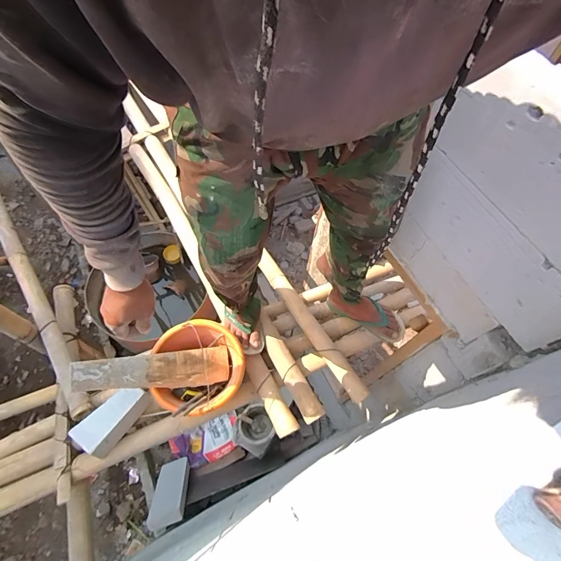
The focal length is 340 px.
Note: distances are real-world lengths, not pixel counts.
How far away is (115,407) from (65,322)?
0.500 meters

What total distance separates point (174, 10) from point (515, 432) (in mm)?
1180

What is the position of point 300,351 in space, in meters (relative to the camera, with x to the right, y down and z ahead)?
(0.068, 0.237, 1.148)

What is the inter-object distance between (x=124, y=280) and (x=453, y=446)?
3.624ft

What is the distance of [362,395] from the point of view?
3.402ft

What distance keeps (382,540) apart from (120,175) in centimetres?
127.1

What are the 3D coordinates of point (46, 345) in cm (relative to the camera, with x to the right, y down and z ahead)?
(-72.6, 20.1, 105.9)

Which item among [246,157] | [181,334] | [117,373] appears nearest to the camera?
[246,157]

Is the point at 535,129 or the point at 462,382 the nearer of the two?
the point at 535,129

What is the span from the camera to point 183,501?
2338mm

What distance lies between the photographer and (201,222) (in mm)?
585

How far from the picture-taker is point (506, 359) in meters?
0.828

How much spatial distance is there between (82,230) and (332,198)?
1.526ft

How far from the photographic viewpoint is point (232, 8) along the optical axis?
193 mm

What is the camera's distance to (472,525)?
92.1 cm

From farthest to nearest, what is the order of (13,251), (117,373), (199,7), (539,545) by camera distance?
(13,251), (117,373), (539,545), (199,7)

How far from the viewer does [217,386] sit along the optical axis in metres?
1.014

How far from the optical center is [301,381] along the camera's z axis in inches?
41.17

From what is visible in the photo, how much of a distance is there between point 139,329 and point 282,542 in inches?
37.18

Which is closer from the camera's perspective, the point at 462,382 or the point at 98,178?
the point at 98,178

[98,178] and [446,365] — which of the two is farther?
[446,365]

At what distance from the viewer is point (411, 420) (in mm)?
1165

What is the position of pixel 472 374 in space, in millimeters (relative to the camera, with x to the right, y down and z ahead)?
(542, 265, 963)
